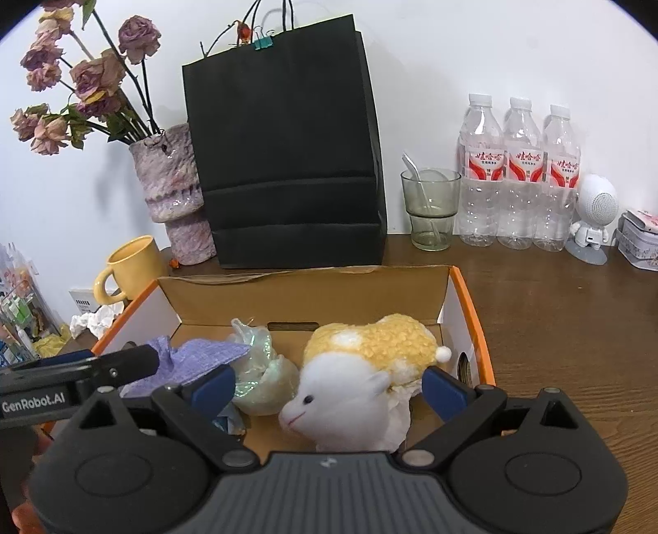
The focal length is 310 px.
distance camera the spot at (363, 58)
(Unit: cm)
The spot at (363, 58) sits about 27.0 cm away.

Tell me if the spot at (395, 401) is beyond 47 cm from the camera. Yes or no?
No

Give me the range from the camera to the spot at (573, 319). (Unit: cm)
Close to 26.9 cm.

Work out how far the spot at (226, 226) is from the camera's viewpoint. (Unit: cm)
43.3 cm or so.

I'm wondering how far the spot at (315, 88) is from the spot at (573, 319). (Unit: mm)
398 mm or so.

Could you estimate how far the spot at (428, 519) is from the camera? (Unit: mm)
38 mm or so.

